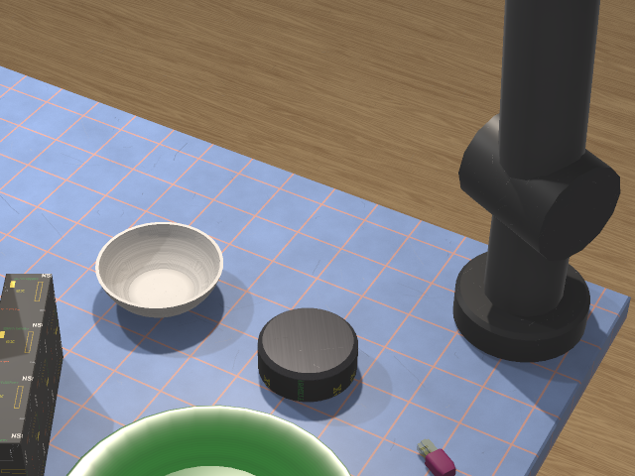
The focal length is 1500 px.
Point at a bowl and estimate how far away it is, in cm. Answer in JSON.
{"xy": [159, 268], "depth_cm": 137.3}
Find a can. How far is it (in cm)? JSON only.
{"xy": [308, 354], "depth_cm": 125.3}
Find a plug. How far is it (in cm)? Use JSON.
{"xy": [436, 459], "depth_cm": 119.8}
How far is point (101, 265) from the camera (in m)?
1.33
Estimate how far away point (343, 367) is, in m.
1.25
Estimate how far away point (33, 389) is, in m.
1.14
